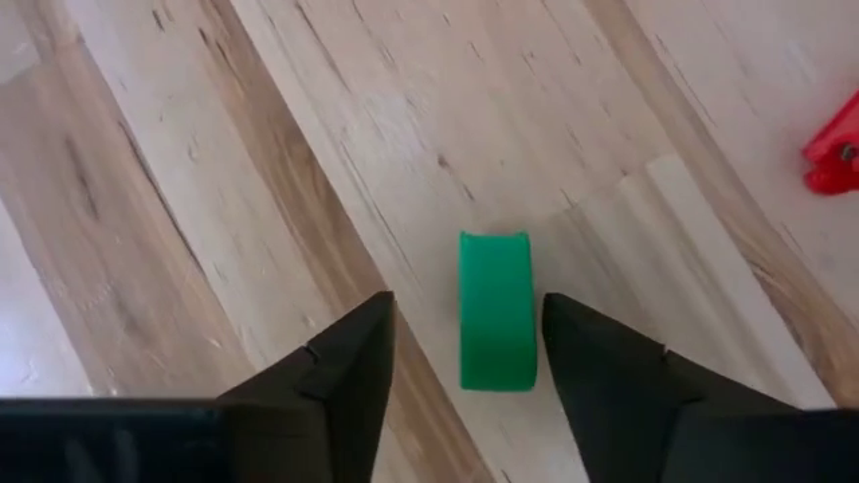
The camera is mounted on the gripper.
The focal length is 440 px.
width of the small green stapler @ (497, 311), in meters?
0.017
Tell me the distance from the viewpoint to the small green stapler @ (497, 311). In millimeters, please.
101
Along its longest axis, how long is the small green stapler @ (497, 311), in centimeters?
3.6
